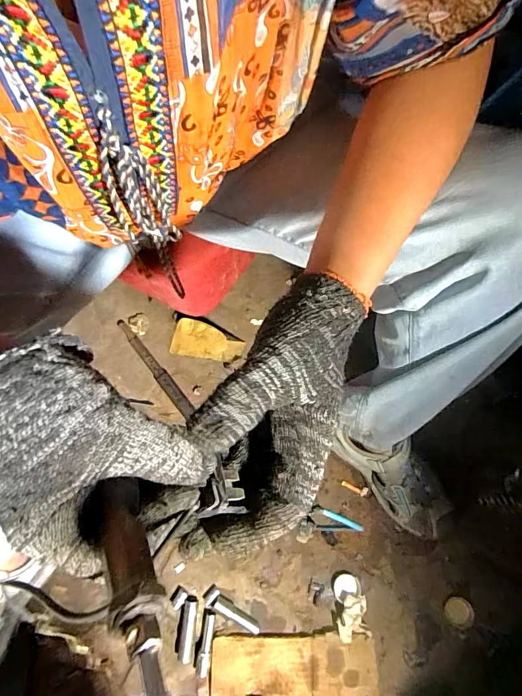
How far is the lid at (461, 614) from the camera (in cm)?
59.4
